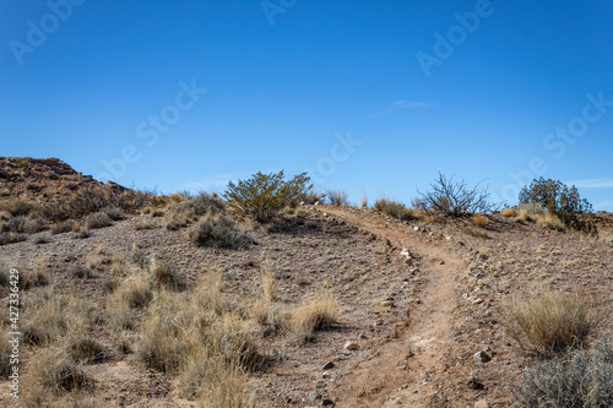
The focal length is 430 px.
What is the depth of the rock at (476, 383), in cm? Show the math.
Edge pixels: (466, 384), (483, 384)
True span ≈ 16.9 cm
Apparent span = 483 − 466 = 17 px
Distance = focal length × true span ÷ apparent span = 430 × 16.9 ÷ 17 = 427.5 cm
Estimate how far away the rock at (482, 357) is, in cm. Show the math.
Edge pixels: (473, 357), (491, 357)
True span ≈ 19.6 cm
Apparent span = 491 − 473 = 18 px
Distance = focal length × true span ÷ apparent span = 430 × 19.6 ÷ 18 = 468.2 cm
